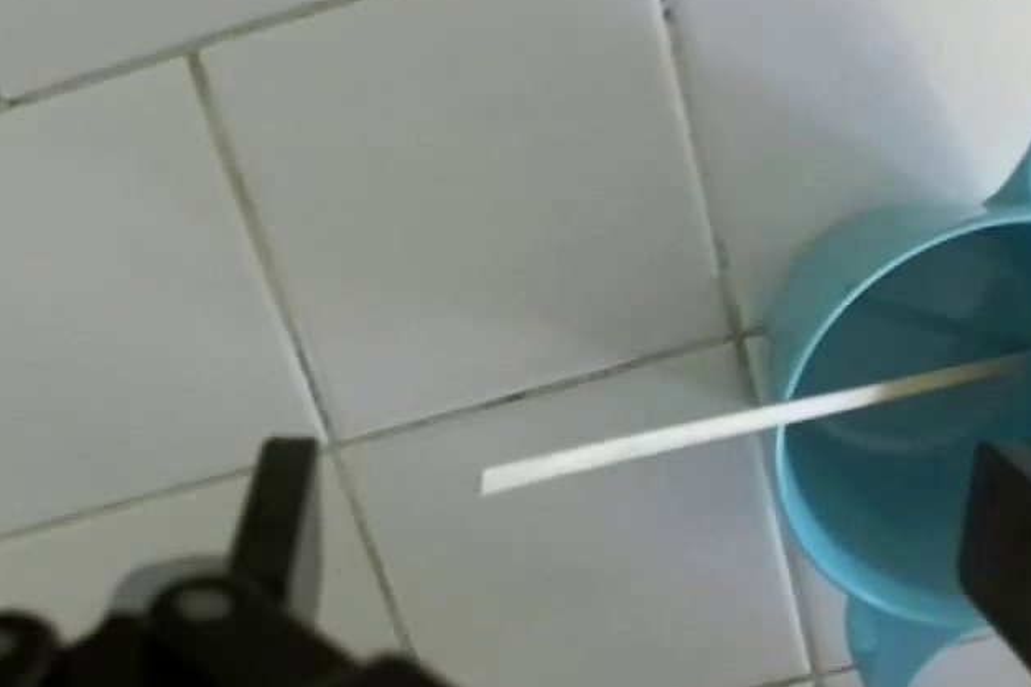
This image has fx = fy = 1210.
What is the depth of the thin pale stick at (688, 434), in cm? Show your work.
Physical size ≈ 14.6 cm
Endpoints: (481, 482), (1020, 358)
Apparent size = √((1020 − 481)² + (482 − 358)²) = 553 px
Distance = focal length × physical size / apparent size = 1210 × 14.6 / 553 = 31.9 cm
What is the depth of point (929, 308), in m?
0.315
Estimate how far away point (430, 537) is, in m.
0.342
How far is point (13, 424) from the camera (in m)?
0.331
